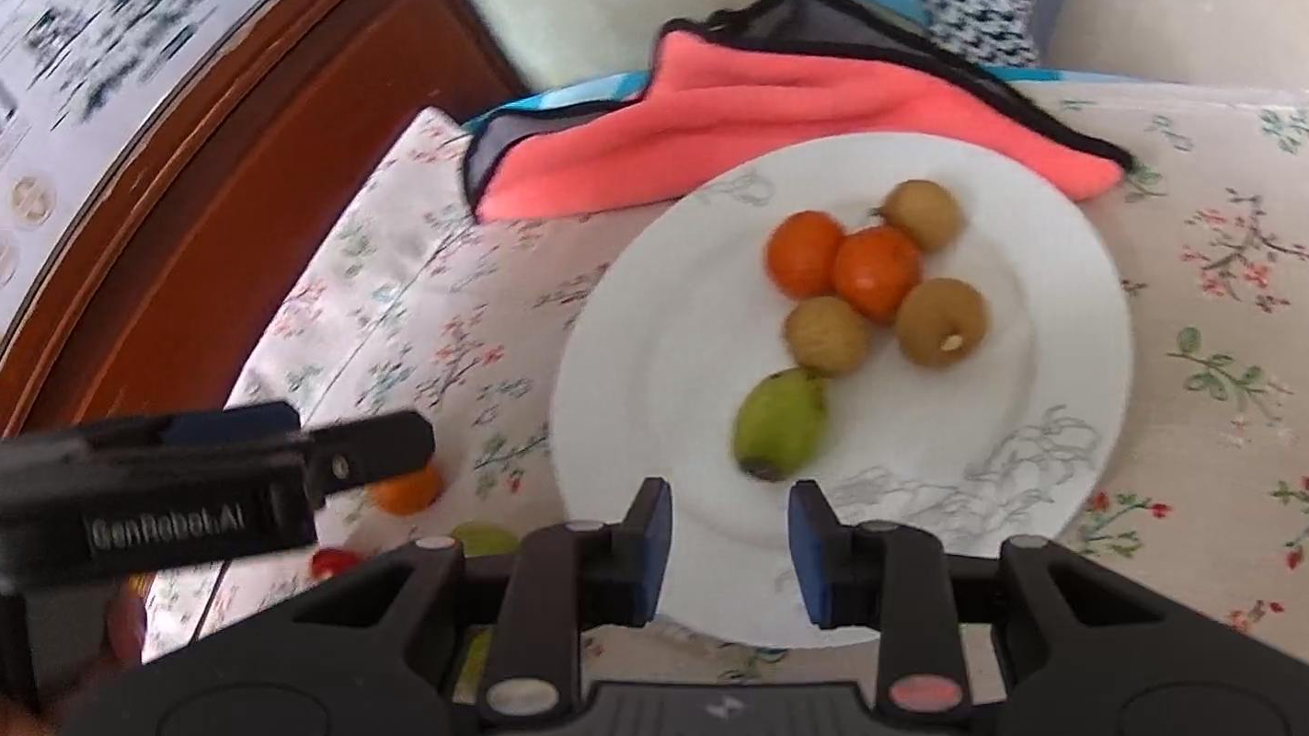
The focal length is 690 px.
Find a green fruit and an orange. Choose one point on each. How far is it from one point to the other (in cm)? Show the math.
Green fruit: at (780, 423), depth ≈ 19.9 cm
Orange: at (878, 266), depth ≈ 21.7 cm
Difference in the image plane ≈ 5.8 cm
Depth difference = 21.7 - 19.9 = 1.8 cm
Straight-line distance = sqrt(difference in the image plane^2 + depth difference^2) = sqrt(5.8^2 + 1.8^2) = 6.1 cm
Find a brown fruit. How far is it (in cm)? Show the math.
Location: (944, 316)
Edge pixels: (941, 278), (941, 367)
Apparent size = 367 - 278 = 89 px
Physical size ≈ 2.7 cm
Distance = focal length * physical size / apparent size = 690 * 2.7 / 89 = 20.9 cm
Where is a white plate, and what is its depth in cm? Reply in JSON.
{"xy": [990, 448], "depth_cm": 18.9}
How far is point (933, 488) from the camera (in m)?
0.191
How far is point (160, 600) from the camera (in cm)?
28.4
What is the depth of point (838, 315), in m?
0.212
